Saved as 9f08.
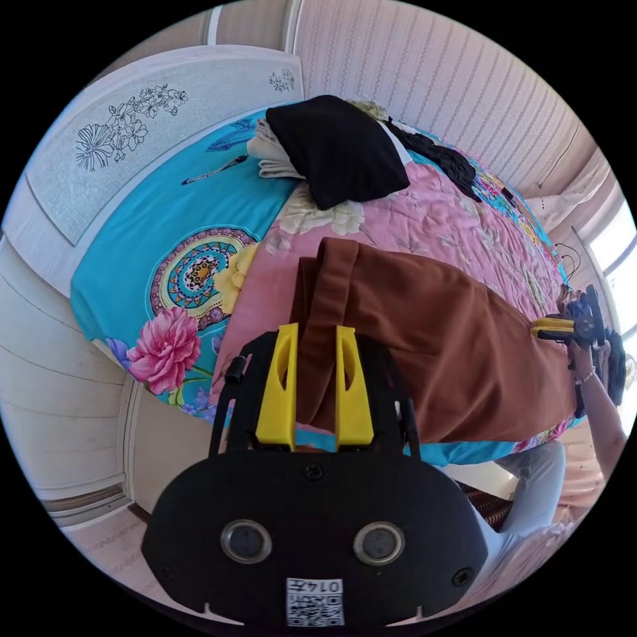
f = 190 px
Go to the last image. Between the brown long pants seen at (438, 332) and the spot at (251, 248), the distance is 27 centimetres.
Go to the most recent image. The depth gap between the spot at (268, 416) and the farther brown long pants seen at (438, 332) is 10 centimetres.
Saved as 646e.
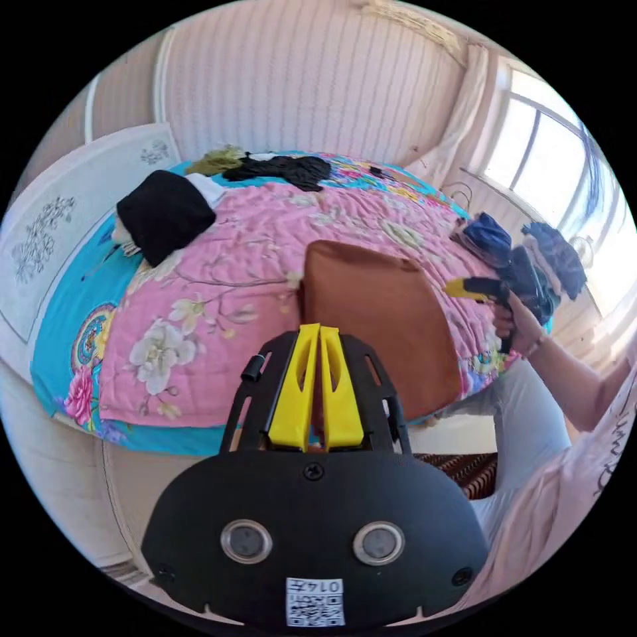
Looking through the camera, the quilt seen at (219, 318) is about 28 centimetres away.
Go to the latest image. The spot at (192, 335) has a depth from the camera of 25 centimetres.
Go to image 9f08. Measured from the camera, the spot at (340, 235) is 27 centimetres away.
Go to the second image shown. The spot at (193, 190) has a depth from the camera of 33 centimetres.
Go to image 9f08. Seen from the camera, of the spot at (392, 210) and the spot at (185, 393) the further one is the spot at (392, 210).
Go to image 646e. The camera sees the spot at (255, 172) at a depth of 69 centimetres.
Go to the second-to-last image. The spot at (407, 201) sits 34 centimetres from the camera.
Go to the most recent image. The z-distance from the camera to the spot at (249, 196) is 53 centimetres.
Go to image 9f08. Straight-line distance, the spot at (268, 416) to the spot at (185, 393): 21 centimetres.
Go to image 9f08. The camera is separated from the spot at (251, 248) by 25 centimetres.
